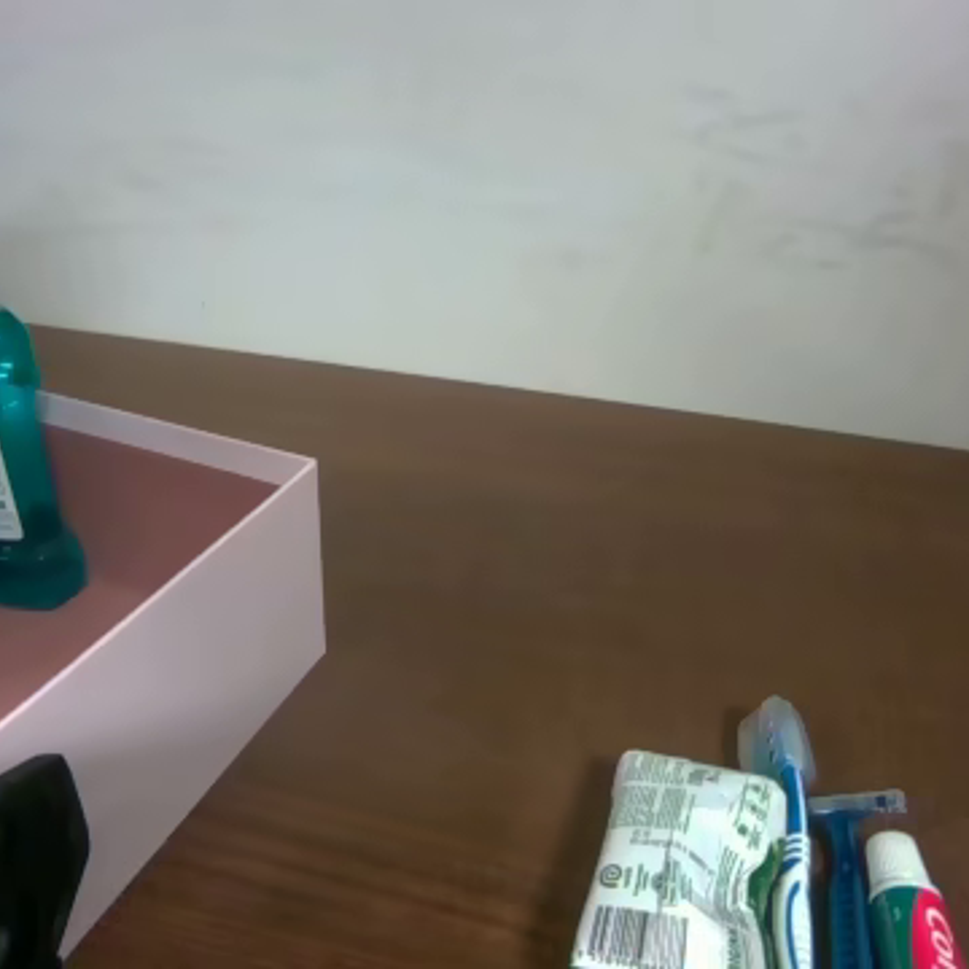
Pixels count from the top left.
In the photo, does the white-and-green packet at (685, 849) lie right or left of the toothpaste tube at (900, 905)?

Left

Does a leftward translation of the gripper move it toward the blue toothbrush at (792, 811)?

No

